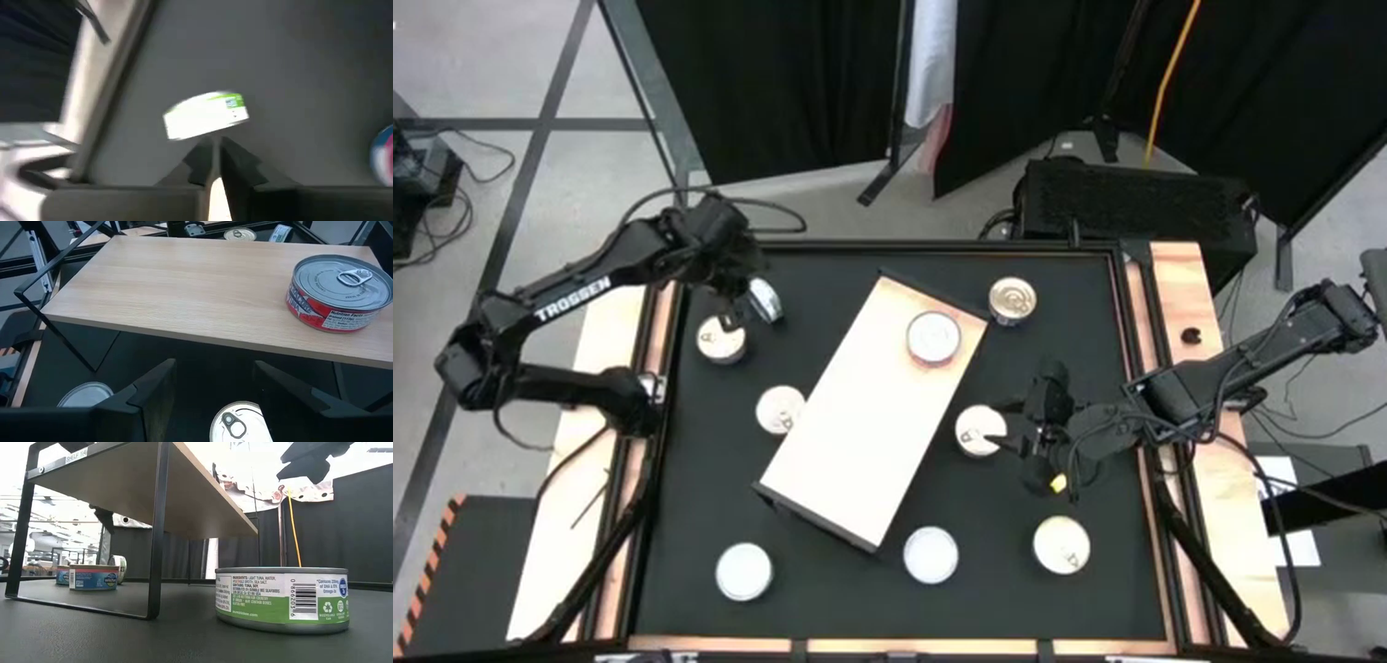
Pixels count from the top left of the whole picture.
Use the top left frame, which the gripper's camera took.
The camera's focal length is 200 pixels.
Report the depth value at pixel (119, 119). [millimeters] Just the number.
275
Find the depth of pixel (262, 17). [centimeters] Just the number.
24.6
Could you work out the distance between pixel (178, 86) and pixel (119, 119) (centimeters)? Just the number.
9.5
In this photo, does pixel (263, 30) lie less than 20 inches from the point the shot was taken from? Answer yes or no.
yes
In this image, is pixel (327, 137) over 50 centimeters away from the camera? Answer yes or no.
no
